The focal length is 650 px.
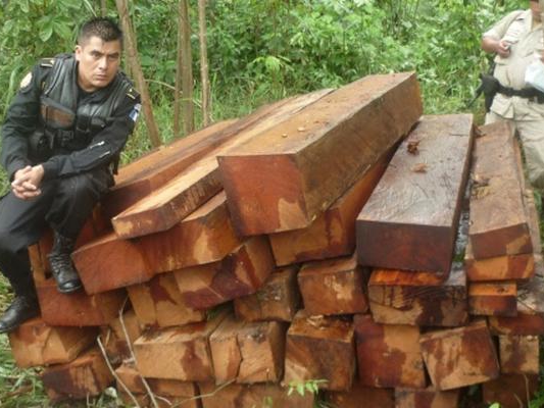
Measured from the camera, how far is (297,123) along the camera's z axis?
309 cm

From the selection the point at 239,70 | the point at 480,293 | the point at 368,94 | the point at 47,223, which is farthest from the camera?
the point at 239,70

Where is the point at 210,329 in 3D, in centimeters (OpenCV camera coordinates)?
(-27, 55, 285)

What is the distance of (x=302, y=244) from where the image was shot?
108 inches

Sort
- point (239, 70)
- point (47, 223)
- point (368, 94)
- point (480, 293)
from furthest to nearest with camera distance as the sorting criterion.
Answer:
point (239, 70), point (368, 94), point (47, 223), point (480, 293)

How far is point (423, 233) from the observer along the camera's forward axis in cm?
248

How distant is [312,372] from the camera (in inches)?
107

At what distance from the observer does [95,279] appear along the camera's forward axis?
2814 millimetres

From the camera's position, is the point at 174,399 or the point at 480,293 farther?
the point at 174,399

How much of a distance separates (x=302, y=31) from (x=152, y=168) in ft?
15.1

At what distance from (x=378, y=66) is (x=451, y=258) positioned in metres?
5.64

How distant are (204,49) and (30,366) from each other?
8.80ft

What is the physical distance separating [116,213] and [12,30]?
2.24 meters

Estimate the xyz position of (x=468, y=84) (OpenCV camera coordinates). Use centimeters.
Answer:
(243, -148, 794)

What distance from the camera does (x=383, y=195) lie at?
2.88m

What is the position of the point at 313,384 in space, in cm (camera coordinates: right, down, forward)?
(17, 71, 256)

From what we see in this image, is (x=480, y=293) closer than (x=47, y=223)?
Yes

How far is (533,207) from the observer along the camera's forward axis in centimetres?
348

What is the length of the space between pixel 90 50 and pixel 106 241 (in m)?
0.99

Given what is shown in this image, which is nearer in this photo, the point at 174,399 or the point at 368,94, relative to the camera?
the point at 174,399

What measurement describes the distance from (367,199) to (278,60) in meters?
3.87

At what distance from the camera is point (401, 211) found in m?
2.64

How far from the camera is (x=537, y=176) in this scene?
4.66 metres
